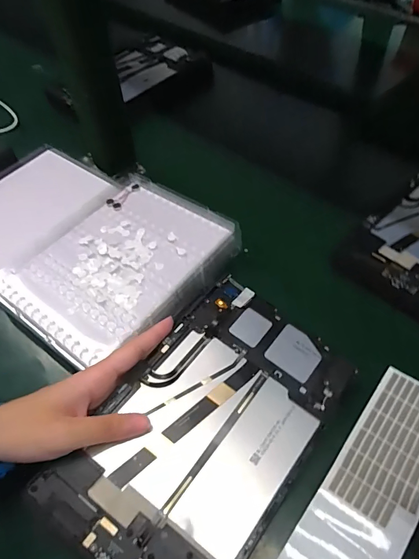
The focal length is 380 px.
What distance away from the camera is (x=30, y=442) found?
9.57 inches

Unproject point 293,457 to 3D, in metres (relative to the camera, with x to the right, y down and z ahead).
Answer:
(0.064, 0.138, 0.272)

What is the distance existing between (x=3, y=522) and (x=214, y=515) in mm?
163

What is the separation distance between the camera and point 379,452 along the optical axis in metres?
0.293

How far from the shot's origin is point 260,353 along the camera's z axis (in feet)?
1.052

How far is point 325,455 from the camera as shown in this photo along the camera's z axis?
0.288 m

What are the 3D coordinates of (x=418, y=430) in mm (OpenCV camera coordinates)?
(177, 130, 305)

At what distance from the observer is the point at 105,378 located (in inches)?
10.82

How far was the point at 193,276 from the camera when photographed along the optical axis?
1.276ft

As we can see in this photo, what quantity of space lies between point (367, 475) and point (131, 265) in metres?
0.290

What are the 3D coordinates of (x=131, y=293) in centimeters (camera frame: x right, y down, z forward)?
(-7.6, 1.9, 37.7)

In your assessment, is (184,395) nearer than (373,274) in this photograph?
Yes

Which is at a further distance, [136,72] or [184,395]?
[136,72]

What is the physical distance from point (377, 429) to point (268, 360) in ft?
0.360

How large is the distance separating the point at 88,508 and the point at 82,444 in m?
0.043

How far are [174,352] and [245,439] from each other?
0.092 metres

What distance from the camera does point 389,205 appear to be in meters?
0.465

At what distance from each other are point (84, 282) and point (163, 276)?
0.265 ft

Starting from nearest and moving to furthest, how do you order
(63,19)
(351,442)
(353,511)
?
(353,511), (351,442), (63,19)

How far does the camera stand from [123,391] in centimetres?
29.2

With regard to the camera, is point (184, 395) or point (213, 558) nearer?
point (213, 558)

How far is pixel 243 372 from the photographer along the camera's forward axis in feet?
1.018

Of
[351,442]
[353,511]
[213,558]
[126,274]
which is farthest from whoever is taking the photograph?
[126,274]
